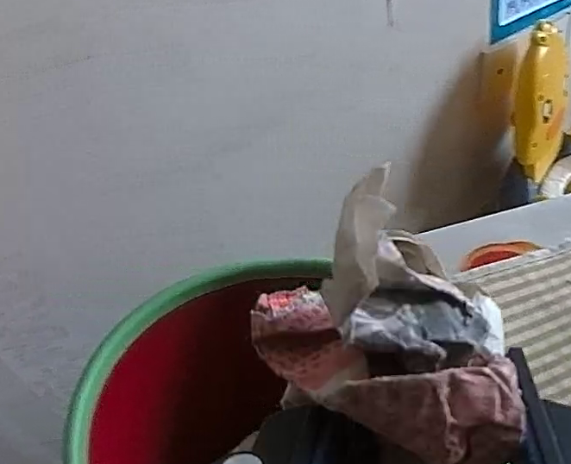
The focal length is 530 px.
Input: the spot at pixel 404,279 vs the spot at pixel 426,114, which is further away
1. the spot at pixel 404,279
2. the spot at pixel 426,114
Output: 2
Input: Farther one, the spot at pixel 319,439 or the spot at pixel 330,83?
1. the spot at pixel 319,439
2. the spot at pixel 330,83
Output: 2
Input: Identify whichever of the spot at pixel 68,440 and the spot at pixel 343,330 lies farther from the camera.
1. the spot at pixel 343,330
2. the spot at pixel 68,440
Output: 2
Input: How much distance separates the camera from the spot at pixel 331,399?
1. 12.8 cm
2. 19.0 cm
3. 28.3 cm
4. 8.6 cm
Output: 4
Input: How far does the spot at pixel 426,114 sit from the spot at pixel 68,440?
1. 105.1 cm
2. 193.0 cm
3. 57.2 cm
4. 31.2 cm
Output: 3
